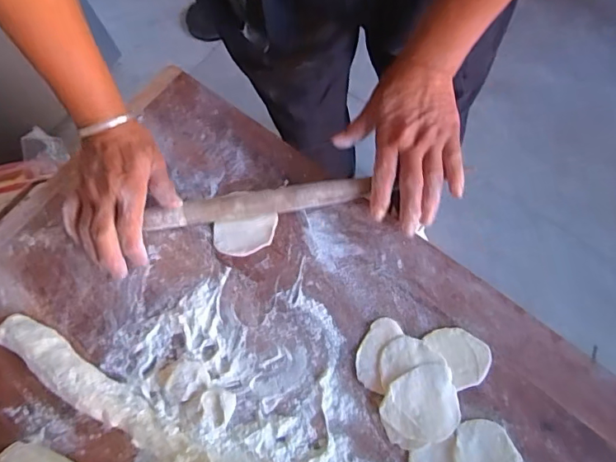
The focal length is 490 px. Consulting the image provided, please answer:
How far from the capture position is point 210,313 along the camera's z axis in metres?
0.471

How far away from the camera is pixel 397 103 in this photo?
0.451 metres

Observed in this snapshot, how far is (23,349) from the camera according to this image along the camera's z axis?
1.484ft

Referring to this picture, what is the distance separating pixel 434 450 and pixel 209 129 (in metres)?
0.391

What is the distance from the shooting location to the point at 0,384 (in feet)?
1.529

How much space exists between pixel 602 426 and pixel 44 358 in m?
0.490

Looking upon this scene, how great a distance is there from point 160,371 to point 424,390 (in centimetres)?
24.1

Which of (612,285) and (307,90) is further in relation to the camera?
(612,285)

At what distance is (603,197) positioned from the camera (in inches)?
43.67

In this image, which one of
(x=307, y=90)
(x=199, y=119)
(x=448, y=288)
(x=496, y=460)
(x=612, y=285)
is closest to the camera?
(x=496, y=460)

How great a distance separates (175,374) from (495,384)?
288 mm

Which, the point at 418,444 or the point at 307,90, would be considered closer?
the point at 418,444

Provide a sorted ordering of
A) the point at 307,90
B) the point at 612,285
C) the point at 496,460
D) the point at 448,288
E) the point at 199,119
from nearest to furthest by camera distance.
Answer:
the point at 496,460 < the point at 448,288 < the point at 199,119 < the point at 307,90 < the point at 612,285

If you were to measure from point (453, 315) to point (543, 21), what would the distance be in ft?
3.345

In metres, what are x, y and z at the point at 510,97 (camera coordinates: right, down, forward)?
(0.484, -0.319, 1.157)

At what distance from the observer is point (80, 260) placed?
50.0 cm

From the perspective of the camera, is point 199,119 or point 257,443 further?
point 199,119

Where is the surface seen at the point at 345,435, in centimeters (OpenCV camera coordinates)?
(3.3, 17.9, 42.7)

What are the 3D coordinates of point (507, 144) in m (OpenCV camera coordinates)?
(0.474, -0.205, 1.146)

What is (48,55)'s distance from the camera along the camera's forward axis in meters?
0.425

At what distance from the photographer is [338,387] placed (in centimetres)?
44.0

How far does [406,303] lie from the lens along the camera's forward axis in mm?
459
